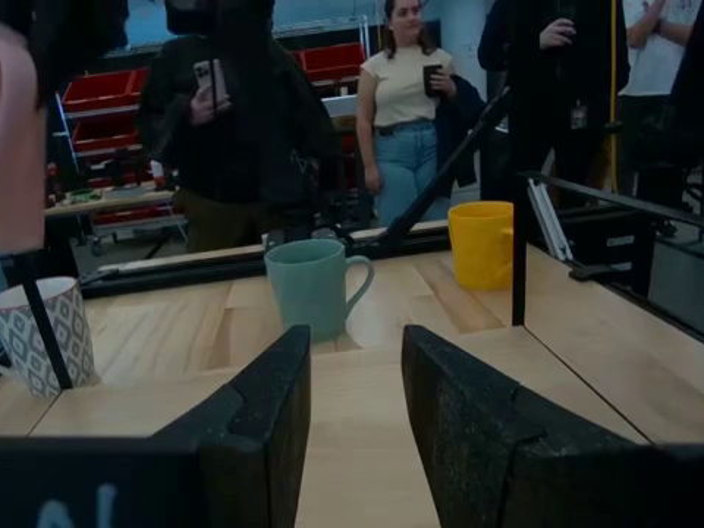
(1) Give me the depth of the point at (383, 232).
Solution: Roughly 87 cm from the viewpoint.
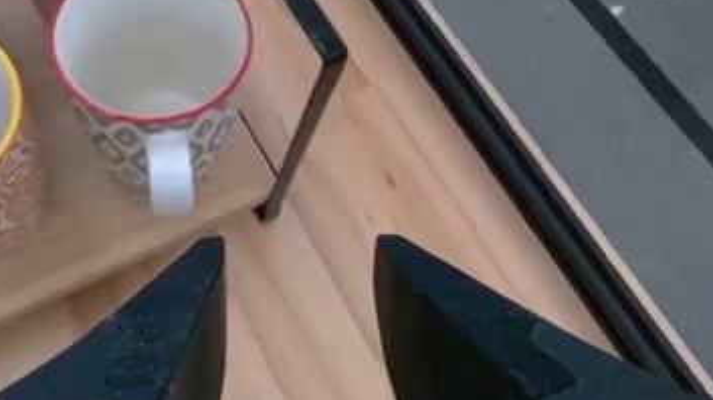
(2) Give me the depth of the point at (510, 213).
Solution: Roughly 45 cm from the viewpoint.
